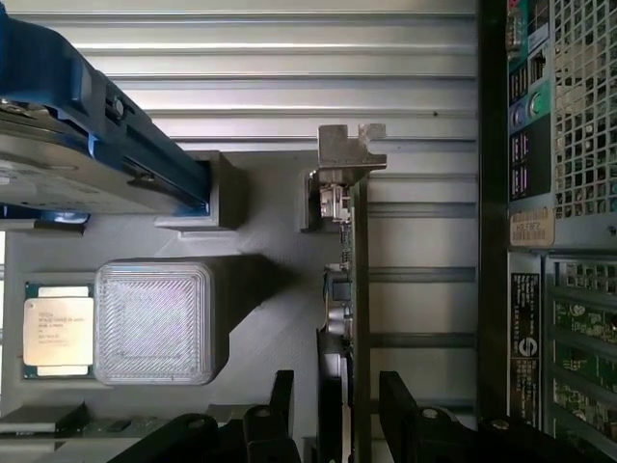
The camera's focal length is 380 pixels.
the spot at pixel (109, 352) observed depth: 3.3 in.
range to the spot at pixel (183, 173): 6.3 in.
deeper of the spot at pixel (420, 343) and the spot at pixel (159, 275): The spot at pixel (420, 343).
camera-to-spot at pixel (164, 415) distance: 8.7 in.
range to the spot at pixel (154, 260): 3.4 in.
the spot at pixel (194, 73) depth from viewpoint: 9.4 in.
